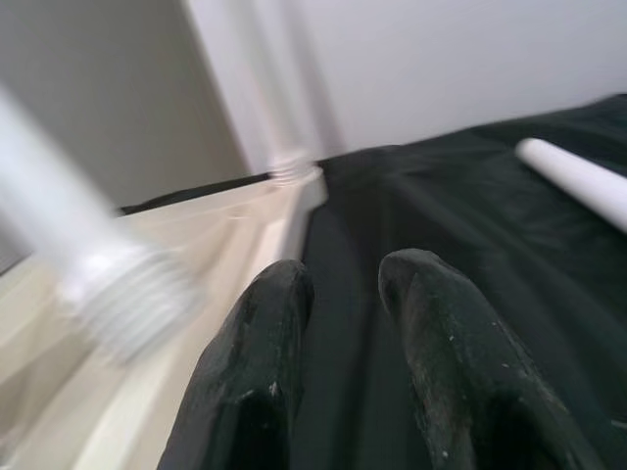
viewer distance to the spot at (x=272, y=332) ... 6.5cm
shallower of the spot at (x=391, y=283) and the spot at (x=500, y=353) ... the spot at (x=500, y=353)
camera range to the spot at (x=451, y=209) ... 32.9cm
deeper object, the spot at (x=303, y=244) vs the spot at (x=568, y=301) ... the spot at (x=303, y=244)
depth to the spot at (x=331, y=173) ... 47.5cm
